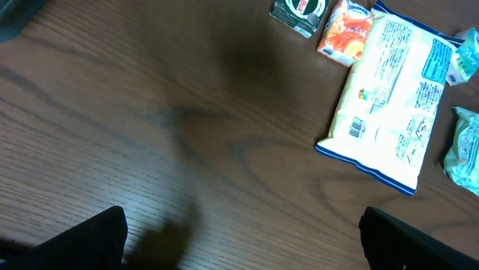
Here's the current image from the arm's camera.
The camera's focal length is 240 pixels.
The white bag at x=382, y=127 is positioned to the gripper's right.
Lining my fingers up with the barcode at x=356, y=127 takes a sideways move of 14 centimeters to the right.
Relative to the jaws, the side-to-side position of the packet at x=348, y=26 is 13 centimeters to the right.
